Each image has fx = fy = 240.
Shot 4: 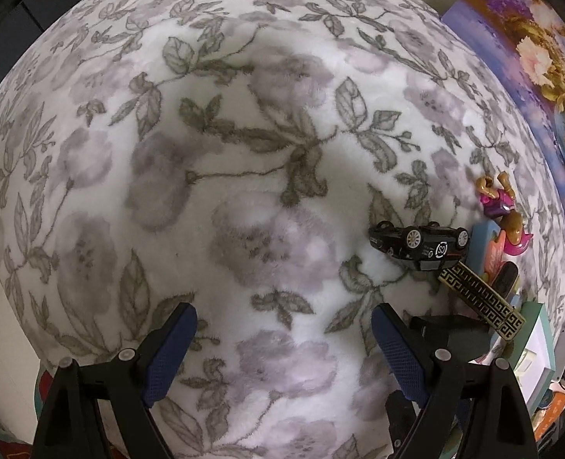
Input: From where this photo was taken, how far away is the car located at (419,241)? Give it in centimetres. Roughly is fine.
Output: about 11cm
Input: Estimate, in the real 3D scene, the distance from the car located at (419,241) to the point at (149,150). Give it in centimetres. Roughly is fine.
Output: about 17cm
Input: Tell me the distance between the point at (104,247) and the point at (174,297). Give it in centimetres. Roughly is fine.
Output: about 6cm
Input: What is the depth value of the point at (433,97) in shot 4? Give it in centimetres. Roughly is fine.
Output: about 16cm
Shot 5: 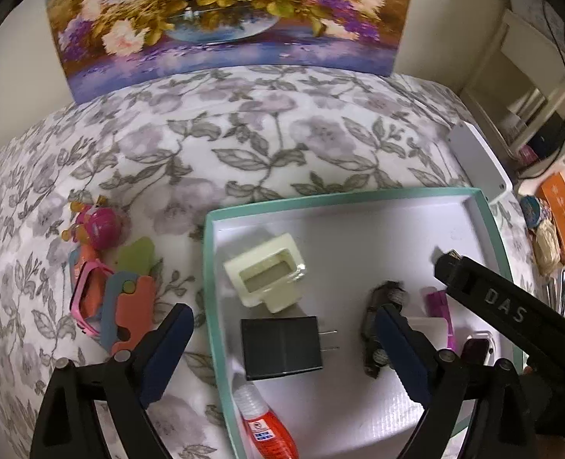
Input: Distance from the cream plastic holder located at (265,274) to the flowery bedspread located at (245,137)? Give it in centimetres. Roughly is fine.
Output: about 16cm
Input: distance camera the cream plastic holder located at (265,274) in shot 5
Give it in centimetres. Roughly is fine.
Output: about 16cm
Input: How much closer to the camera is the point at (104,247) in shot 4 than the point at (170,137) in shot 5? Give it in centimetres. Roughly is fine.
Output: 11cm
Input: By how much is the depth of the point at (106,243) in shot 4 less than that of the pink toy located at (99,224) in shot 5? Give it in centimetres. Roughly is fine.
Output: 4cm
